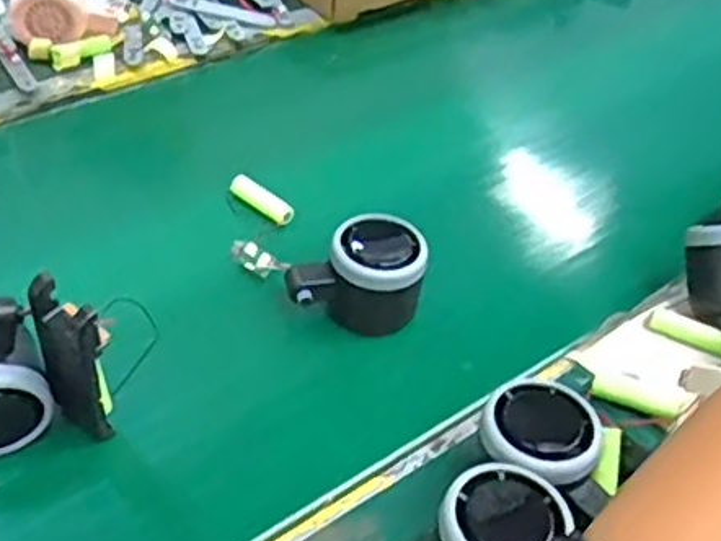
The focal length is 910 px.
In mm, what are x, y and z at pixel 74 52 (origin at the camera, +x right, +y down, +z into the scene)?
(-233, -177, 746)

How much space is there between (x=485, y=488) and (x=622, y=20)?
3.111 feet

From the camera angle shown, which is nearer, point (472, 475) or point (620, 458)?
point (472, 475)

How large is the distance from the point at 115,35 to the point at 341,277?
36.9 centimetres

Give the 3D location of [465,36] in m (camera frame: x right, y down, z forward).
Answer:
(0.127, -0.281, 1.101)

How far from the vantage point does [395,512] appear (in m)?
0.462

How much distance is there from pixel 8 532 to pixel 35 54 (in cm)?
42.2

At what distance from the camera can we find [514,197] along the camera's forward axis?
1407 millimetres

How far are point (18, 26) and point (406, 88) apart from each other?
19.50 inches

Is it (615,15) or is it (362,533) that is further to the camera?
(615,15)

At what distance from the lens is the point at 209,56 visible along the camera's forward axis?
0.801 meters

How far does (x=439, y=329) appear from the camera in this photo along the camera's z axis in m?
1.400

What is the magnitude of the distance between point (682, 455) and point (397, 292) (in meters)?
0.248

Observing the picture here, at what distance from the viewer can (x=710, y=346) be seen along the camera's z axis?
568mm

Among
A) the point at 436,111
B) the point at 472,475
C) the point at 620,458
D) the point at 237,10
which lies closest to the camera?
the point at 472,475

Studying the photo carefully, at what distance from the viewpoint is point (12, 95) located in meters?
0.714

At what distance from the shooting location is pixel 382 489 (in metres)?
0.479

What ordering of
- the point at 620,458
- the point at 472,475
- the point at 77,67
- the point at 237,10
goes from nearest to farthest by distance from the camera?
the point at 472,475 < the point at 620,458 < the point at 77,67 < the point at 237,10

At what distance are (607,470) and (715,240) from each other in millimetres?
197

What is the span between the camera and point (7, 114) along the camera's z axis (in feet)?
2.301

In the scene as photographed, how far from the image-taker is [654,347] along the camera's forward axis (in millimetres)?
565

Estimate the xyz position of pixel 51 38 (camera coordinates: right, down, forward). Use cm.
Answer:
(-25.6, -19.2, 75.7)
